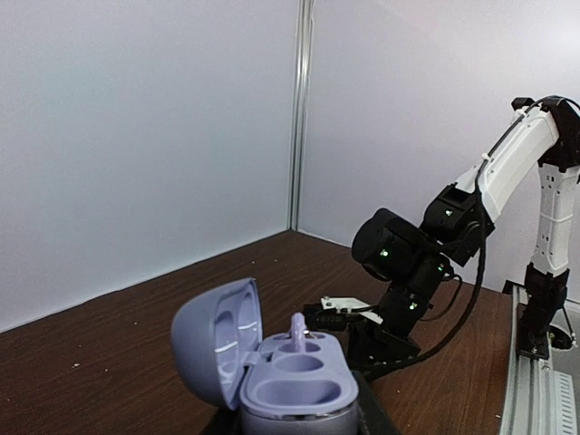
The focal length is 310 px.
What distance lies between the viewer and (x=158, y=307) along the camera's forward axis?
52.5cm

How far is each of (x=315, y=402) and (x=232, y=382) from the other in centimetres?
2.0

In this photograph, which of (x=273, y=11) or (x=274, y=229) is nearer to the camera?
(x=273, y=11)

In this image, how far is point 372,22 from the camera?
29.45 inches

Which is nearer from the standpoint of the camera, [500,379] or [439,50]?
[500,379]

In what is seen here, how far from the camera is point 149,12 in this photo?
48.7cm

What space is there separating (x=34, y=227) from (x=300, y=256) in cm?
63.3

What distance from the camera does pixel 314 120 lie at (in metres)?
0.951

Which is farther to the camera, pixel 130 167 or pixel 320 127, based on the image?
pixel 320 127

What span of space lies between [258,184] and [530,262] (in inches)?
28.86

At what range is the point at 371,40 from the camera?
0.766 meters

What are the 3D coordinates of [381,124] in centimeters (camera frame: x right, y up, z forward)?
(23.9, 29.1, 81.8)

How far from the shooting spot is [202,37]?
612 millimetres

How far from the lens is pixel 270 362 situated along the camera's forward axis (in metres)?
0.077

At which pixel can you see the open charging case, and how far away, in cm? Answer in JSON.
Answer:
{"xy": [290, 385], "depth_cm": 6.4}

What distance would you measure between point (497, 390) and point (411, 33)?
0.857 m

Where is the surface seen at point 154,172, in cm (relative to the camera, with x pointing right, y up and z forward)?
(-31.7, 11.9, 61.5)

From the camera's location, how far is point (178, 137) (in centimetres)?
64.2
